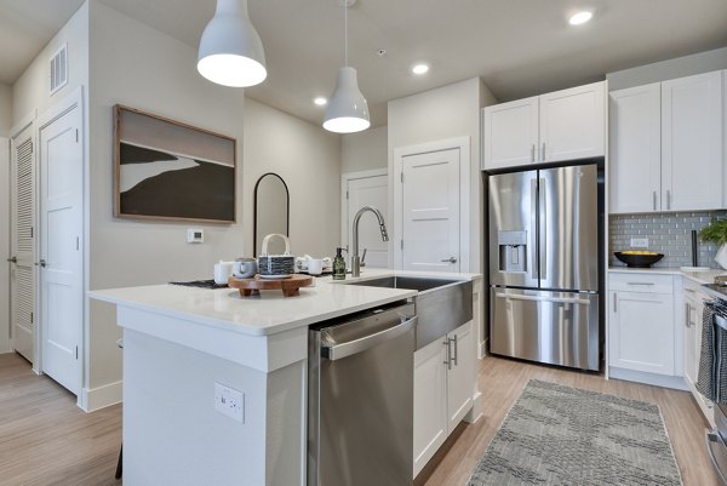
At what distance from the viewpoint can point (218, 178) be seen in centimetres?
317

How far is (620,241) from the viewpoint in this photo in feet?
11.4

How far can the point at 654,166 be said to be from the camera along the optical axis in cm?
305

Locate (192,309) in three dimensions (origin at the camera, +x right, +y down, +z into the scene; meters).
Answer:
(-0.53, 0.21, 1.12)

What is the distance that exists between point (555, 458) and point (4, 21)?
4574 mm

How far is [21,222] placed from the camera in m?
3.49

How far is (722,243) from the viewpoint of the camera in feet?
9.12

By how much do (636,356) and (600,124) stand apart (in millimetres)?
1955

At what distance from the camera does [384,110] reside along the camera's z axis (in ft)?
14.8

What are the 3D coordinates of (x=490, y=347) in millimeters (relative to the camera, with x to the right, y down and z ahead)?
(1280, 1053, 3672)

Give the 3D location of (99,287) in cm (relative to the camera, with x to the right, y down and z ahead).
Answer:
(-178, 30, 245)

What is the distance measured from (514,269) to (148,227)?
3172 millimetres

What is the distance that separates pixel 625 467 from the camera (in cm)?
183

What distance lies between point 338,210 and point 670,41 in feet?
12.9

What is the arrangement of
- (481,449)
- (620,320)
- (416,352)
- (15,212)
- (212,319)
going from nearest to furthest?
(212,319) < (416,352) < (481,449) < (620,320) < (15,212)

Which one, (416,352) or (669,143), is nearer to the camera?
(416,352)

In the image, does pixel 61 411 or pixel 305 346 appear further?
pixel 61 411

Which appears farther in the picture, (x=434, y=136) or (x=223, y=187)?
(x=434, y=136)

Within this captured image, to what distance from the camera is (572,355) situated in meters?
3.21

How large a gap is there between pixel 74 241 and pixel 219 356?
2.23m

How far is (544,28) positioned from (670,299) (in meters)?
2.29

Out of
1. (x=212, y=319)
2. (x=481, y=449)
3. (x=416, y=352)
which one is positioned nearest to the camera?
(x=212, y=319)

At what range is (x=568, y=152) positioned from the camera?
3.26 meters
